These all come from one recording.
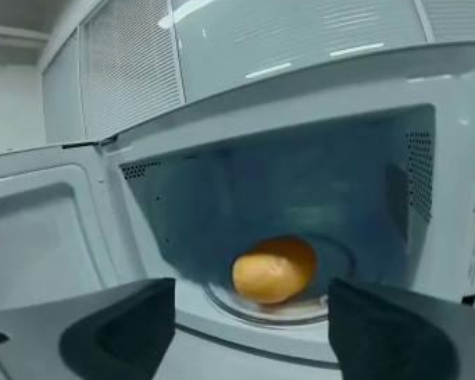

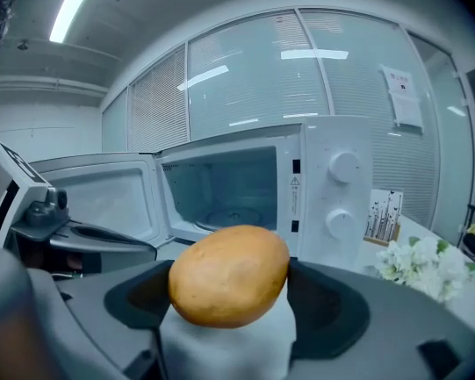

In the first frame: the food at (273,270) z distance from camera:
18.7 centimeters
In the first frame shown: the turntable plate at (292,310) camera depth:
19.0 centimeters
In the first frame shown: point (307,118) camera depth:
11.7 centimeters
